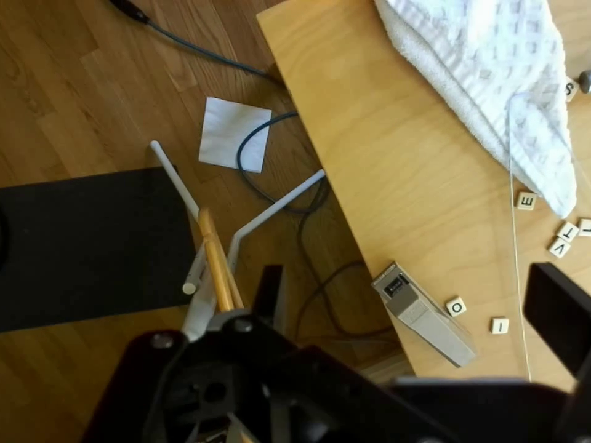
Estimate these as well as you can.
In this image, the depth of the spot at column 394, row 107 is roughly 43.3 centimetres.
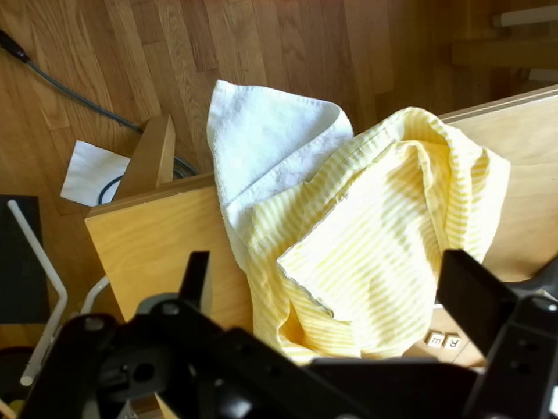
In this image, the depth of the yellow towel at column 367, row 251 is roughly 42.2 centimetres.
